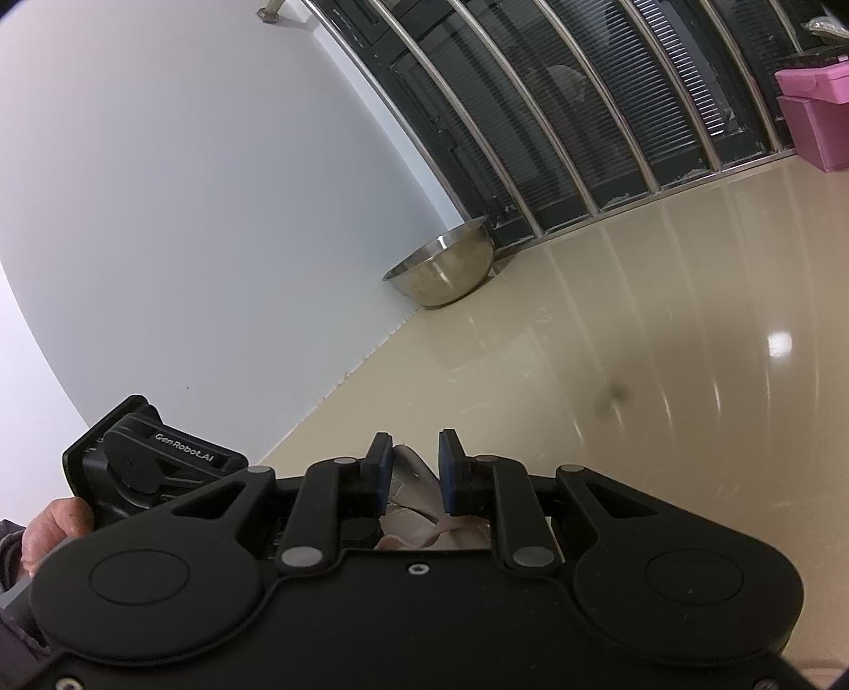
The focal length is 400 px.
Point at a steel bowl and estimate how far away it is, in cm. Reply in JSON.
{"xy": [455, 262], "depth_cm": 63.5}
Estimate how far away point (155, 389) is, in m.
0.456
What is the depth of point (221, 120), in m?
0.560
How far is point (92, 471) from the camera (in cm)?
14.2
